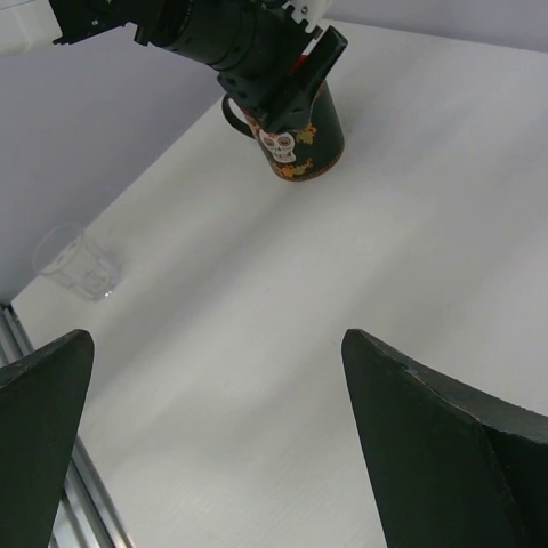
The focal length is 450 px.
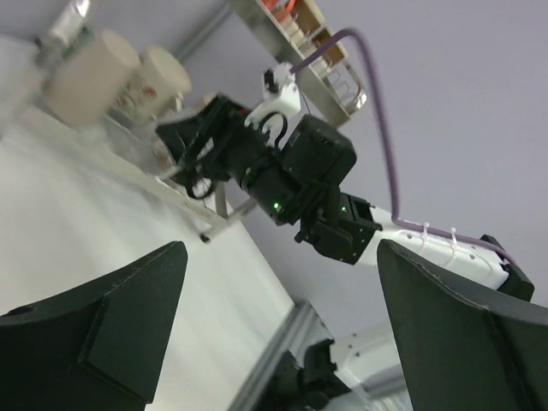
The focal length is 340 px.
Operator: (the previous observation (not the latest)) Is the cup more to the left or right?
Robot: left
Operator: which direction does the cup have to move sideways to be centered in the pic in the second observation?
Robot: right
